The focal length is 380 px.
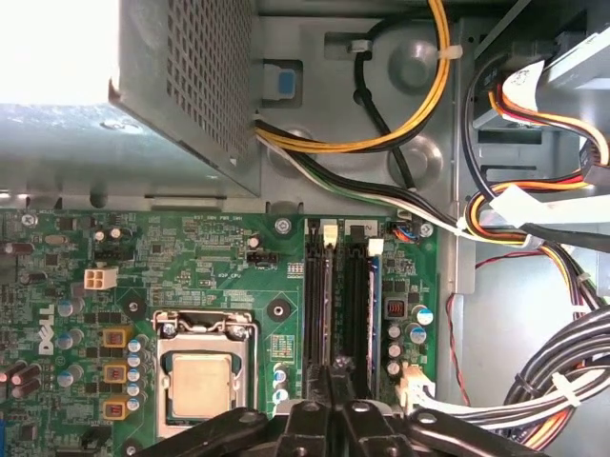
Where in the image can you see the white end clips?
(329, 231)

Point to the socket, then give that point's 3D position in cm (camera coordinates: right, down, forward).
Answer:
(203, 376), at (-5.0, 7.1, 18.8)

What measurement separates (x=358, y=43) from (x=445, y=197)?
0.307 ft

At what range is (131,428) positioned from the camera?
0.636 feet

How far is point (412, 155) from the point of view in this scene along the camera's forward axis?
0.666ft

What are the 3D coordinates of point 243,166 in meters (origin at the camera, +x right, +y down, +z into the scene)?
(-0.024, -0.027, 0.152)

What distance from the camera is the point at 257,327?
0.191 meters

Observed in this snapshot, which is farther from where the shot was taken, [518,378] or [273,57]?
[273,57]

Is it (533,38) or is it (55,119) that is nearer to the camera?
(55,119)

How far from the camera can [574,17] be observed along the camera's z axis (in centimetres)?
12.1

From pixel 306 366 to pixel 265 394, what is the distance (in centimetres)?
2.7

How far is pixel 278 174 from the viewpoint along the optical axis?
0.665 feet

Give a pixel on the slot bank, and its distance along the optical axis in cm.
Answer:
(319, 295), 18.7 cm

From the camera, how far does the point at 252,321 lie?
0.628 ft

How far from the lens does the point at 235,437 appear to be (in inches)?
3.50

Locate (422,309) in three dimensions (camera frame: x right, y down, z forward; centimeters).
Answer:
(5.8, 3.7, 18.4)

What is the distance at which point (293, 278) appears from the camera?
0.633ft

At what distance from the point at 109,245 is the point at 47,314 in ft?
0.163

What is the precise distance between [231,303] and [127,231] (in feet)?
0.213

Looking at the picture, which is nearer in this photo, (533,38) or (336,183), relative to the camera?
(533,38)
